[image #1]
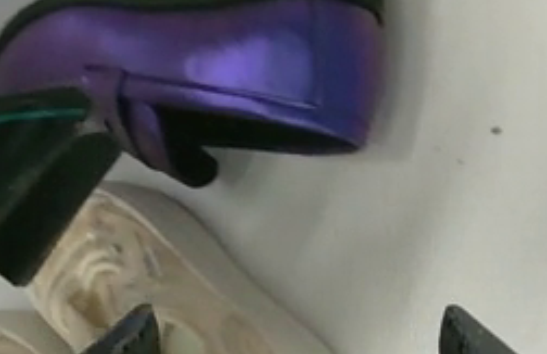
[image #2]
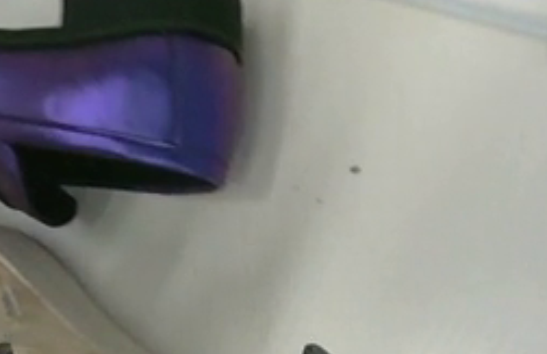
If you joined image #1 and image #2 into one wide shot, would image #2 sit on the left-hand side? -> no
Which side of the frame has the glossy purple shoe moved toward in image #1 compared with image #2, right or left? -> right
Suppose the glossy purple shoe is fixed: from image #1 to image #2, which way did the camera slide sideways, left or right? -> right
